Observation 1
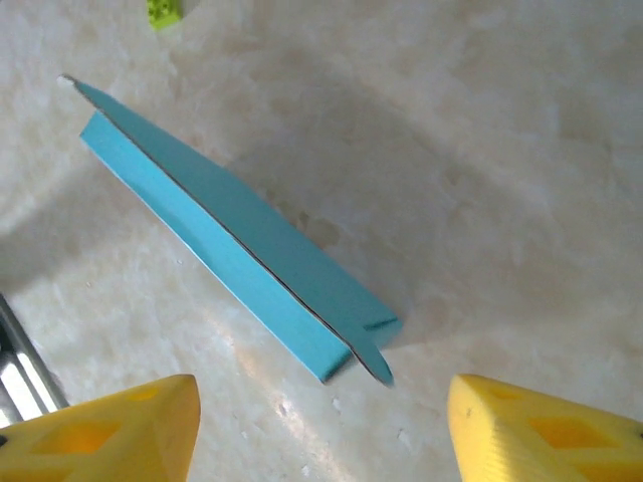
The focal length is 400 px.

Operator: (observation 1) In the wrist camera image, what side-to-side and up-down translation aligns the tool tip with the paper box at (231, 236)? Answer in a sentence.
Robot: Aligning the claw with the paper box at (231, 236) in the gripper's own frame takes 3.9 cm to the left and 0.1 cm up.
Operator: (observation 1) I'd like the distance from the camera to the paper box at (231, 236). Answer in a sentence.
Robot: The distance between the lens and the paper box at (231, 236) is 17.1 cm.
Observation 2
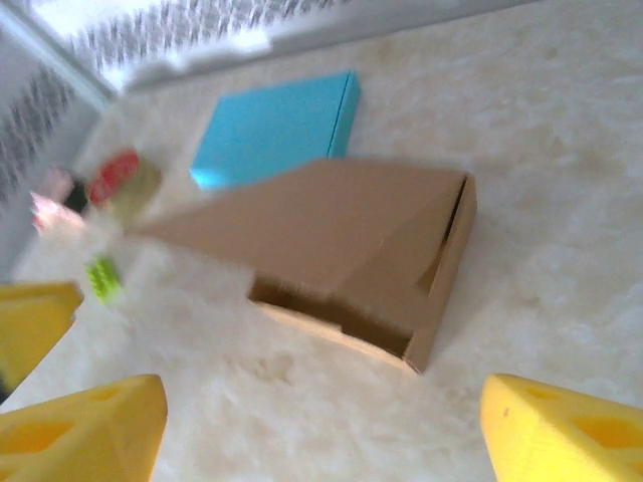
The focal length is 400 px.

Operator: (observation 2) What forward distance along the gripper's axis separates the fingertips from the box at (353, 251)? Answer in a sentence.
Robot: Projected onto the approach axis, the distance from the fingertips to the box at (353, 251) comes to 11.3 cm.
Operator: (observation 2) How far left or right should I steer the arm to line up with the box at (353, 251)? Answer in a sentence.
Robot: The side-to-side move that centers the gripper on the box at (353, 251) is 1.6 cm to the right.
